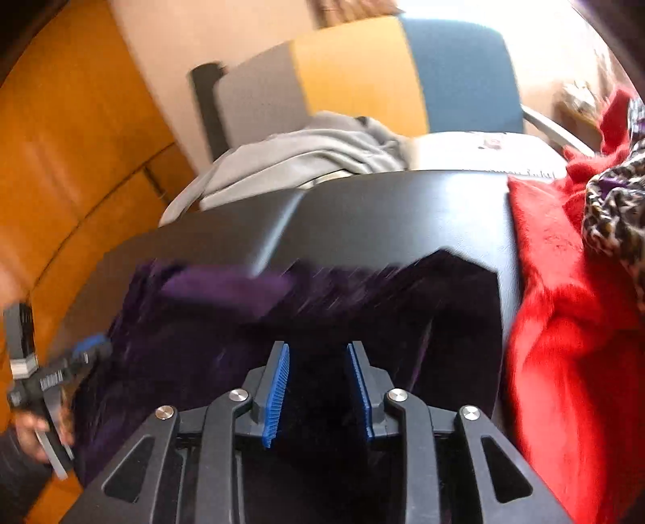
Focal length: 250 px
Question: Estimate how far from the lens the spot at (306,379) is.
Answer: Looks like 14.8 centimeters.

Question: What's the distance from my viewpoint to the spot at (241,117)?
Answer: Depth: 79.2 centimeters.

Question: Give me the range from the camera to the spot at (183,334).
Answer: Close to 20.7 centimeters.

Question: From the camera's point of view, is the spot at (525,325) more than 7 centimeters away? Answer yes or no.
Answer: yes

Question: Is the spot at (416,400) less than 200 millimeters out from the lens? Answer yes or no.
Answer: yes

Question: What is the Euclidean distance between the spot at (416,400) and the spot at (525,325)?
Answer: They're about 11.7 centimeters apart.

